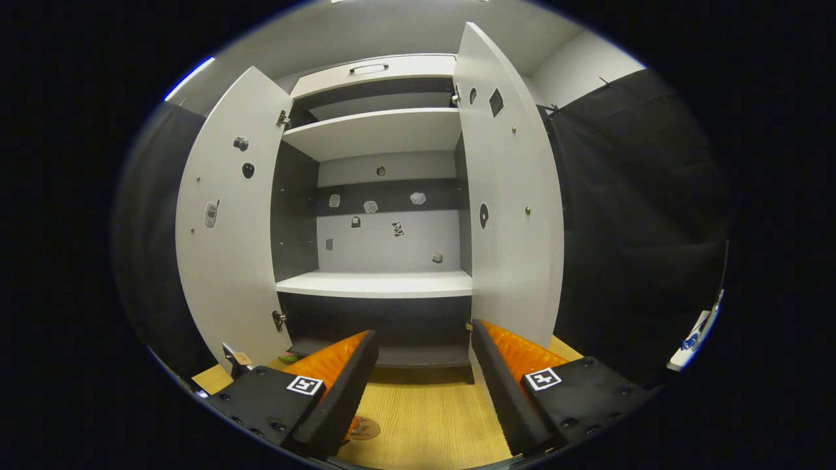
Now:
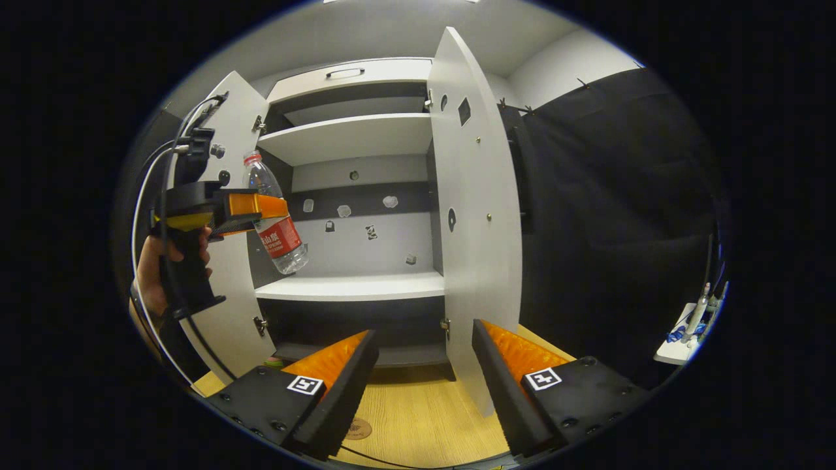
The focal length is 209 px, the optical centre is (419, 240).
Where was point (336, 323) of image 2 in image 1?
[357, 320]
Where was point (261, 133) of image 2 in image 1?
[286, 127]
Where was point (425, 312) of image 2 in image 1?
[450, 312]
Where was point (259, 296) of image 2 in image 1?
[279, 289]
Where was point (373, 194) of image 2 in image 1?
[400, 191]
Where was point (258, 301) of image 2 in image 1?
[278, 295]
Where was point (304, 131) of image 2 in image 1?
[329, 125]
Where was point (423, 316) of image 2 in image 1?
[448, 317]
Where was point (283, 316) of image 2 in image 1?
[303, 311]
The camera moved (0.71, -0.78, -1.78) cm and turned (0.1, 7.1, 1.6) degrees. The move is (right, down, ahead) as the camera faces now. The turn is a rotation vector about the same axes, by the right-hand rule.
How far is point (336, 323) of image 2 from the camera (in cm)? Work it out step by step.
Match in image 1: (357, 320)
Lens distortion: too large to triangulate
Depth by eye ≈ 72.6 cm
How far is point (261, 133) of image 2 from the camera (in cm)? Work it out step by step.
Match in image 1: (286, 127)
Lens distortion: too large to triangulate
Depth by eye ≈ 40.3 cm
